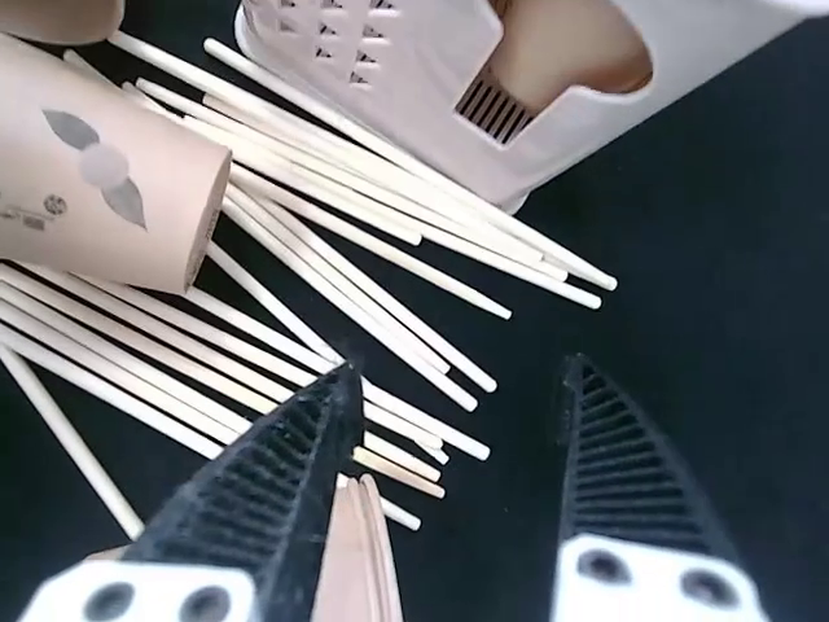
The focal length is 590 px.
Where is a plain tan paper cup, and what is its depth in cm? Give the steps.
Pixel: (113, 191)
Edges: (79, 272), (117, 91)
Span in pixels = √((117 − 79)² + (272 − 91)²) = 185 px
Actual span ≈ 5.4 cm
Distance = focal length × actual span ÷ span in pixels = 590 × 5.4 ÷ 185 = 17.2 cm
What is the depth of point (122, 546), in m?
0.215
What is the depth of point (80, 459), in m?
0.215
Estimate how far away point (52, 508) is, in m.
0.211
